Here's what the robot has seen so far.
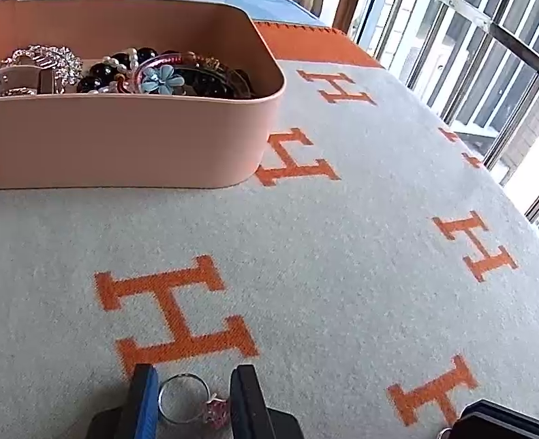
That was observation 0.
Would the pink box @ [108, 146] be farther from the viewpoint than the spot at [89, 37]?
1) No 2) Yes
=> 1
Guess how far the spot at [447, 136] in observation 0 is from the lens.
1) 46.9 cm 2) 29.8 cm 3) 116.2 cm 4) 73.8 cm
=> 2
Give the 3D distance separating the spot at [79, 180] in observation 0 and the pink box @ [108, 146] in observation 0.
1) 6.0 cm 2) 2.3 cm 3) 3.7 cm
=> 2
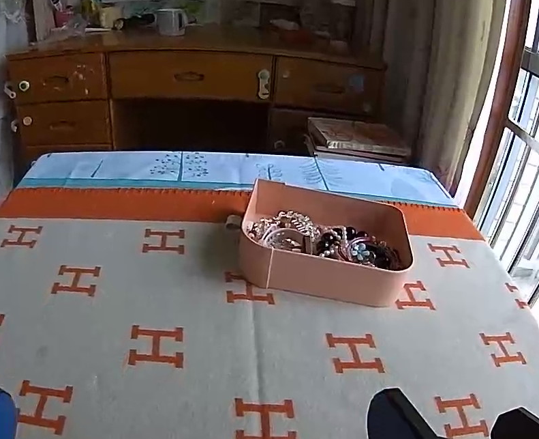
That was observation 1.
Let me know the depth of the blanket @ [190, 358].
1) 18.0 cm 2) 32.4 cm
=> 2
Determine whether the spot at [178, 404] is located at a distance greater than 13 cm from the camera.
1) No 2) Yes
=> 2
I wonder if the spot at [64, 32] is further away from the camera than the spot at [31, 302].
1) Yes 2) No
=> 1
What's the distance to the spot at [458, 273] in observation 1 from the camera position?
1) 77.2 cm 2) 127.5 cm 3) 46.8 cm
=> 3
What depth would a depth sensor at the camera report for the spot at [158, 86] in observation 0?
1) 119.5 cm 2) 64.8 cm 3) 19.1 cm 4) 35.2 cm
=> 3
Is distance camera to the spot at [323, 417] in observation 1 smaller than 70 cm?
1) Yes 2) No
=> 1
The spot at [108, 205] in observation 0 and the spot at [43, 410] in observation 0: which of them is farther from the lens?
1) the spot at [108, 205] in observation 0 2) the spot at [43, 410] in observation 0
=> 1
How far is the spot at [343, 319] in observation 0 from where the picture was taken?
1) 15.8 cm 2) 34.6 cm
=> 1
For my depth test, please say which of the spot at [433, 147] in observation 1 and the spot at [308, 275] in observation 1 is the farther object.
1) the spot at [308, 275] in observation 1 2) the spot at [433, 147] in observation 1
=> 2
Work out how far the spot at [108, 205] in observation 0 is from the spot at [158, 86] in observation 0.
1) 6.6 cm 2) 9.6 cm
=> 1
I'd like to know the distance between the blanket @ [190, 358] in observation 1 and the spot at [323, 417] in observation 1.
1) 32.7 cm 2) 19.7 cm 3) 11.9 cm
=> 3
